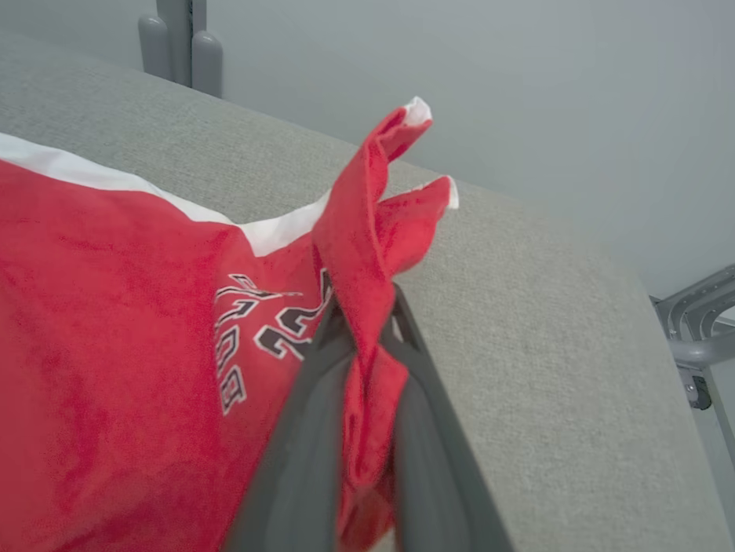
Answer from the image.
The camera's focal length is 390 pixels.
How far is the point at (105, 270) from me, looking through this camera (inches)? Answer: 6.2 inches
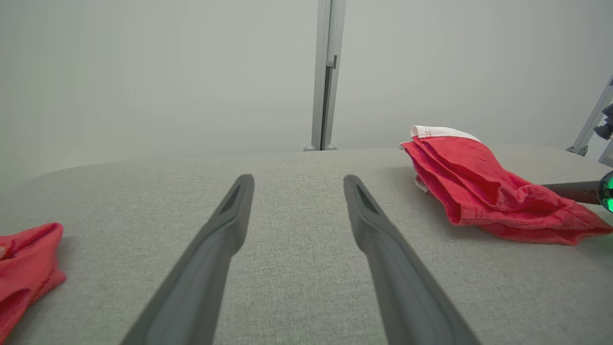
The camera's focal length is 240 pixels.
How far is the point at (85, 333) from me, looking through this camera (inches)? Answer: 5.7 inches
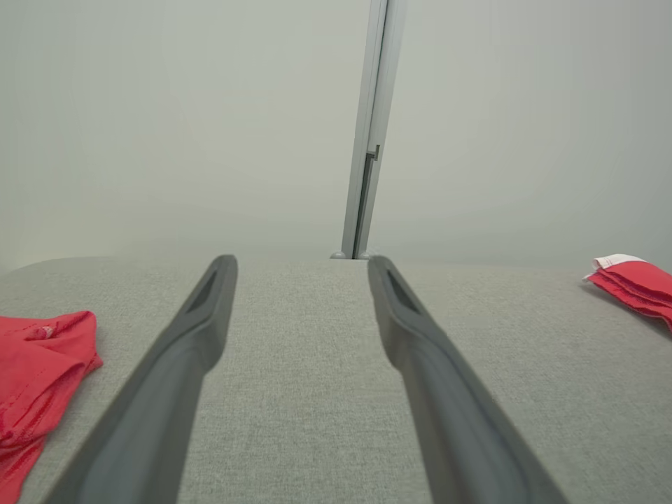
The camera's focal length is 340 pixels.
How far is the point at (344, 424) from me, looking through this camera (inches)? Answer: 10.0 inches
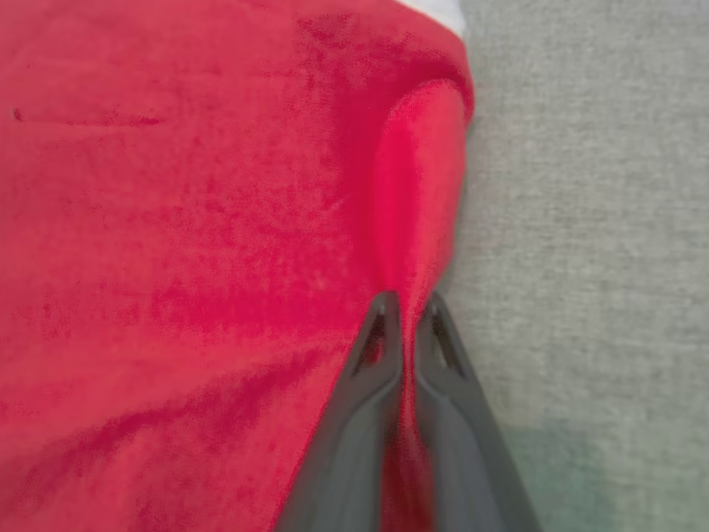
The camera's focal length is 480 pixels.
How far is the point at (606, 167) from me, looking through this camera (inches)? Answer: 4.2 inches
